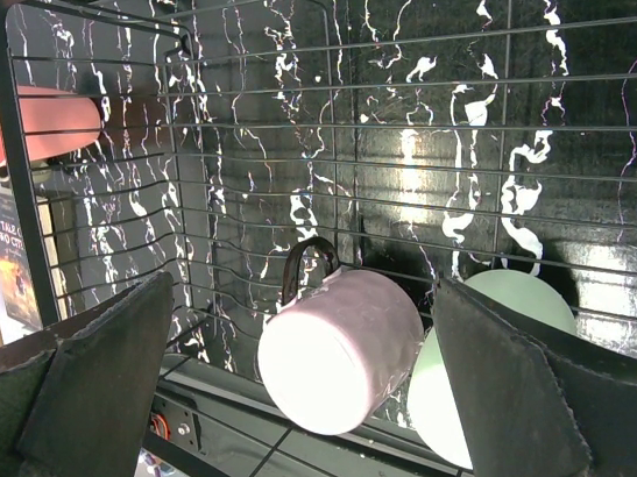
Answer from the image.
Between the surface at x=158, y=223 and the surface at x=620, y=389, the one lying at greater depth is the surface at x=158, y=223.
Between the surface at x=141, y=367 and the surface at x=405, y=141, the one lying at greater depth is the surface at x=405, y=141.
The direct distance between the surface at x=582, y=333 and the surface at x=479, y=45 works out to 194 mm.
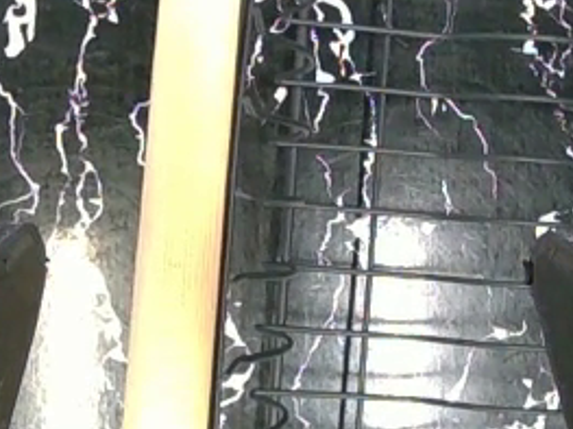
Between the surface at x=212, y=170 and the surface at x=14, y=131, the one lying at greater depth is the surface at x=14, y=131.
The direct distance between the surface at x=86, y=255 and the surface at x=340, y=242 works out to 114 mm.
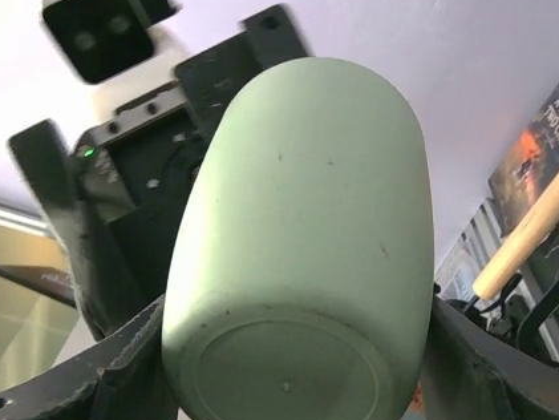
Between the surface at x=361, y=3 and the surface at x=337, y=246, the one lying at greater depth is the surface at x=361, y=3.
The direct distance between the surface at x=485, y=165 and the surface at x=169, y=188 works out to 647 mm.
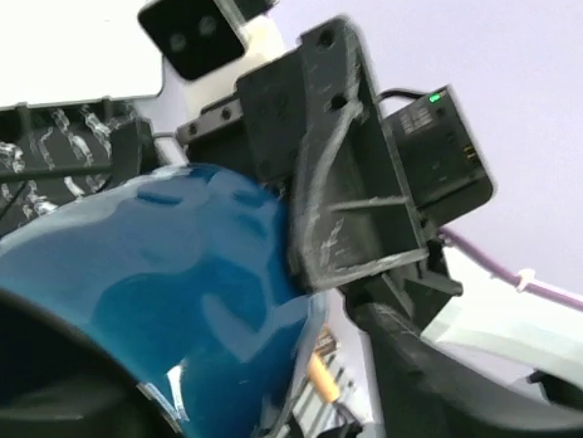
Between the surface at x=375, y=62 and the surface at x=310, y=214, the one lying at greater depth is the surface at x=375, y=62.
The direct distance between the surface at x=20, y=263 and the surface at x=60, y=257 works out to 7 mm.
